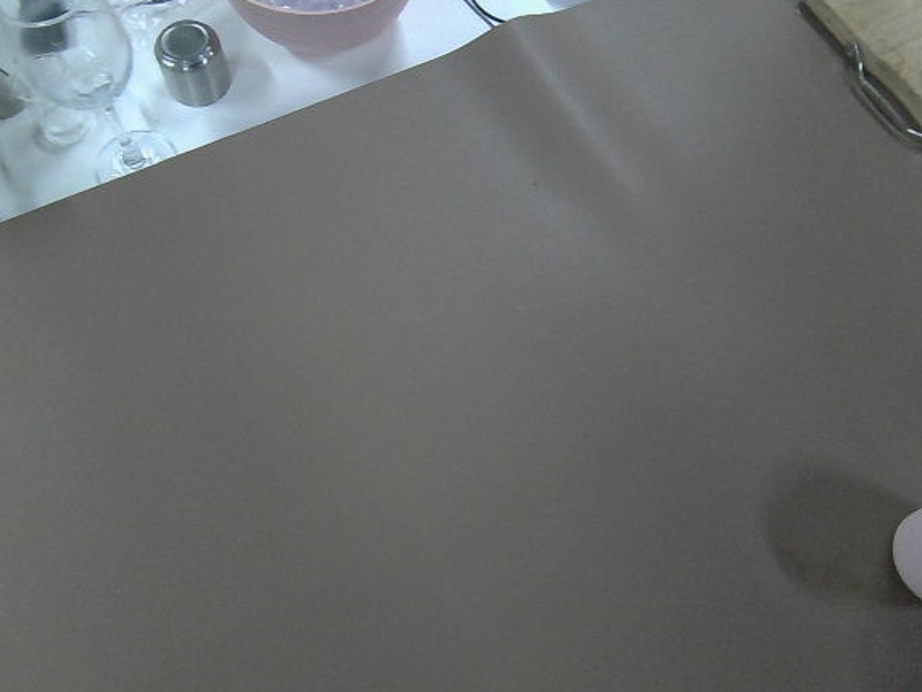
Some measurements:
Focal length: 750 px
Hey, how wide's the metal cap at (187, 49), in centimeters? 5.2 cm.
At what distance from the camera does the metal cap at (187, 49) appear, in centimeters? 61.4 cm.
